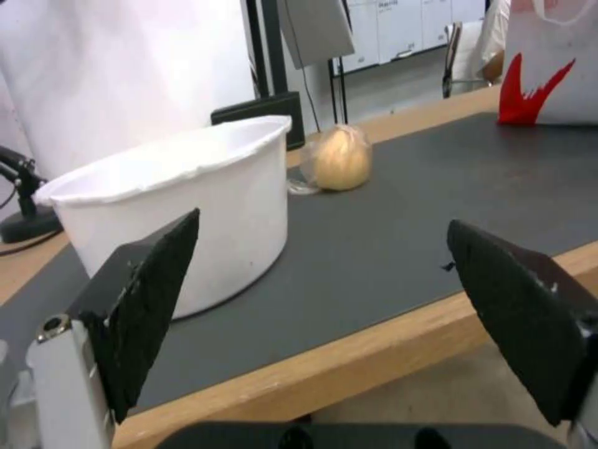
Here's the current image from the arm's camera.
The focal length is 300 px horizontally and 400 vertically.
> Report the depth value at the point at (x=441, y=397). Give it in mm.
1058 millimetres
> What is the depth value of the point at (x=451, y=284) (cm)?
22.9 centimetres
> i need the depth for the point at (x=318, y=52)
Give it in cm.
189.6 centimetres
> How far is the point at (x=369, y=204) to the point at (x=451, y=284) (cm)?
15.5 centimetres
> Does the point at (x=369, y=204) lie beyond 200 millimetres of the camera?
yes
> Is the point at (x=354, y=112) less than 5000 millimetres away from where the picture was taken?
yes
